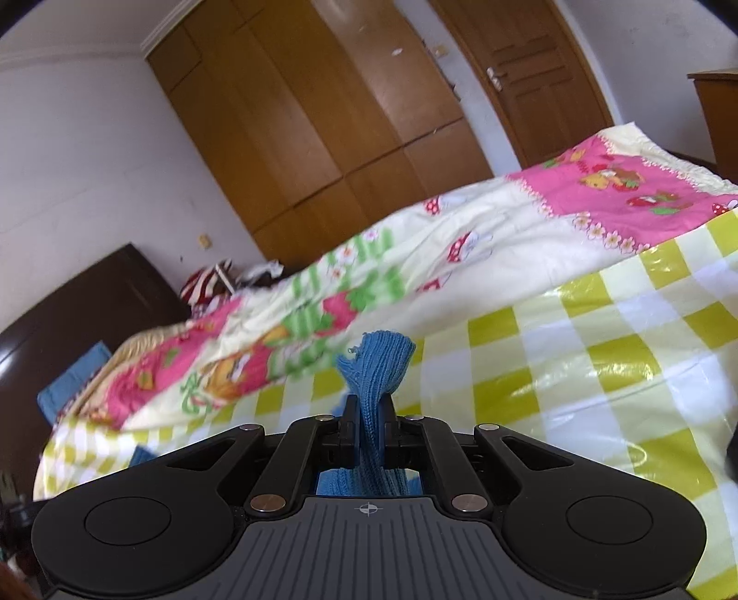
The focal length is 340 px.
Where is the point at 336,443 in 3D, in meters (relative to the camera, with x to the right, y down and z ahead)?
(-0.009, 0.034, 0.089)

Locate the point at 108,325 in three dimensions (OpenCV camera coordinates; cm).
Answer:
(-107.7, 2.3, 111.5)

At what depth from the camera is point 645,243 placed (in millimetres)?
294

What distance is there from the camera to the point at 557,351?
0.927 ft

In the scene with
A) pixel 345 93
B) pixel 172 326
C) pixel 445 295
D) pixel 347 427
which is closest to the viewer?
pixel 347 427

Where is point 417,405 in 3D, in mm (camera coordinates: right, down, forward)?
(47, 86, 336)

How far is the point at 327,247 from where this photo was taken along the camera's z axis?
230.1 centimetres

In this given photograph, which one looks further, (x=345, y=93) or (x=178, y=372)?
(x=345, y=93)

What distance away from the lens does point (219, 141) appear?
6.596 ft

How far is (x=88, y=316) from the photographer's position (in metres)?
1.05

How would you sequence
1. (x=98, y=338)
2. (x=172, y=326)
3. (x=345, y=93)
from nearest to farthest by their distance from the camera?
(x=98, y=338) → (x=172, y=326) → (x=345, y=93)

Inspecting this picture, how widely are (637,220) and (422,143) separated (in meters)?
1.76

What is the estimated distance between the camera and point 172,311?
143.8 centimetres

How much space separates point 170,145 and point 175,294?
3.962 feet

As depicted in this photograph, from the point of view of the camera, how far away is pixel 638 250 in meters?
0.30

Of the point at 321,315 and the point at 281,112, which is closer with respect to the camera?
the point at 321,315

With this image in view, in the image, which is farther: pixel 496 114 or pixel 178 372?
pixel 496 114

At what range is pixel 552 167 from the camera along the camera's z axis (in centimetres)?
69.3

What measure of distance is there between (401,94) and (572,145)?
1.40 meters

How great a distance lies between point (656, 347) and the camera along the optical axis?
0.22 m

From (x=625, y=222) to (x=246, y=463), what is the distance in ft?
1.54

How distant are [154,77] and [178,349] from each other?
235.9 centimetres

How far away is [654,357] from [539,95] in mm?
2583
